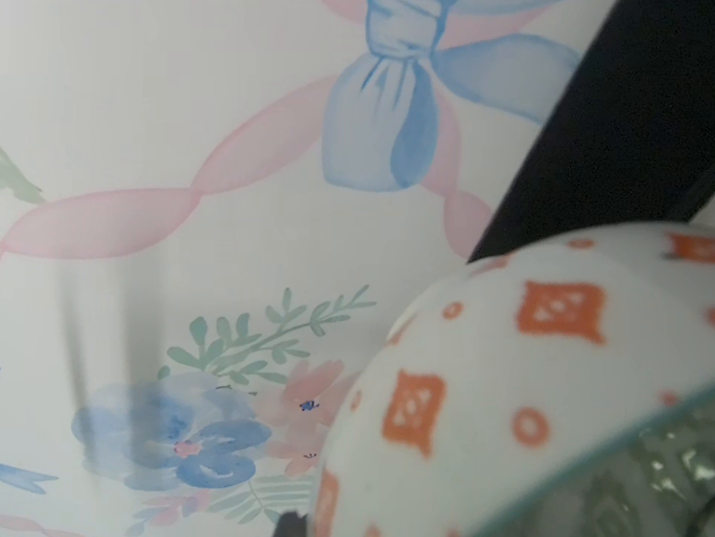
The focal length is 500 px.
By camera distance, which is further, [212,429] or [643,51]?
[212,429]

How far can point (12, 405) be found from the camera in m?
0.294

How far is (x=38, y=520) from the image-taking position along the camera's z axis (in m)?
0.399

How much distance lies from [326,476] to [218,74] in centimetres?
15.1

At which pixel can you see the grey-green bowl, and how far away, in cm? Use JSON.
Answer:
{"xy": [530, 367], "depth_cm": 6.3}

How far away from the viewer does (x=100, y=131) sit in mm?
189

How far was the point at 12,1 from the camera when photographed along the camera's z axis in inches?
6.07

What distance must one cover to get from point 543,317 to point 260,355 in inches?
9.83

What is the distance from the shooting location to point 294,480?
16.19 inches

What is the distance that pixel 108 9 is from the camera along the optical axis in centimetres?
16.1

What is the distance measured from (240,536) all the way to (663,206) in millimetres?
475

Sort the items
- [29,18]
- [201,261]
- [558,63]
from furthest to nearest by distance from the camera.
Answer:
[201,261] → [558,63] → [29,18]

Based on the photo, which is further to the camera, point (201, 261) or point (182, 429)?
point (182, 429)

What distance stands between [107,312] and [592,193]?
0.235m

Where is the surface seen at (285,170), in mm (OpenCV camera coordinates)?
(-33, -40, 215)

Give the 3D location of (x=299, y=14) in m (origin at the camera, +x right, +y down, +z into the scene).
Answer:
(-0.022, -0.084, 0.173)

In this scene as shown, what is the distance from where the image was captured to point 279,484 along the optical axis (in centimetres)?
41.4

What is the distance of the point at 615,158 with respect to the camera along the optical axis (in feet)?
0.366
